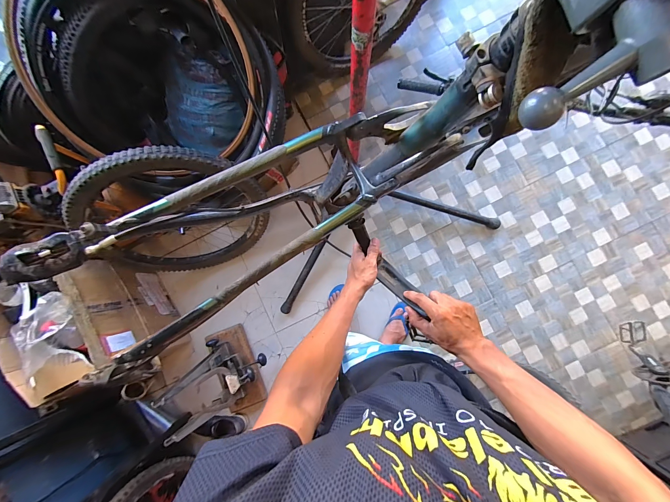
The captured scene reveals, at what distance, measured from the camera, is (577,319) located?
4.172 feet

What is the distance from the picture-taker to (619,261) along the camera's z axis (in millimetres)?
1288

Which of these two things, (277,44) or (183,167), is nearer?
(183,167)

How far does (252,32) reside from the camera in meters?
0.891

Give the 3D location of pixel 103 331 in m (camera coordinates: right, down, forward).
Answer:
(-0.784, 0.273, 0.981)

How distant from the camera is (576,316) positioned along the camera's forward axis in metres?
1.274

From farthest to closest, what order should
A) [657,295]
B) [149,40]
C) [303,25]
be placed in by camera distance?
[657,295] > [303,25] > [149,40]

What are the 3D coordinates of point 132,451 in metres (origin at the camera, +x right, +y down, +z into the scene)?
(-0.877, 0.867, 1.256)

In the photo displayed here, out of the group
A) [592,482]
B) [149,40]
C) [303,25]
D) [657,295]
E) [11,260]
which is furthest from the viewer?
[657,295]

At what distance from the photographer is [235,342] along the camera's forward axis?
51.21 inches

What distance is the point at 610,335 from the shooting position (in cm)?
125.1

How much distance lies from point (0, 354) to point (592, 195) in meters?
2.339

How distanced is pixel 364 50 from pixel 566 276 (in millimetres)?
1337

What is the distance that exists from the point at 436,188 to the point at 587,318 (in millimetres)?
865

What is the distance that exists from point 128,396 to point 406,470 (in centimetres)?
39.3

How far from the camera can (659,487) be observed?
0.293 meters

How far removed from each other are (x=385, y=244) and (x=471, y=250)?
0.395 metres

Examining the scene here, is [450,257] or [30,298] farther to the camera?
[450,257]

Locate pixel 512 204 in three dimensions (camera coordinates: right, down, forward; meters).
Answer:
(0.821, -0.215, 1.343)

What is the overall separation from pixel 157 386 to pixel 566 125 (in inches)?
87.03

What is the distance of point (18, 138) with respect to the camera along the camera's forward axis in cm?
100.8

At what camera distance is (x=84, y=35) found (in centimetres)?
77.4

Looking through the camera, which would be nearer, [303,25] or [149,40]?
[149,40]
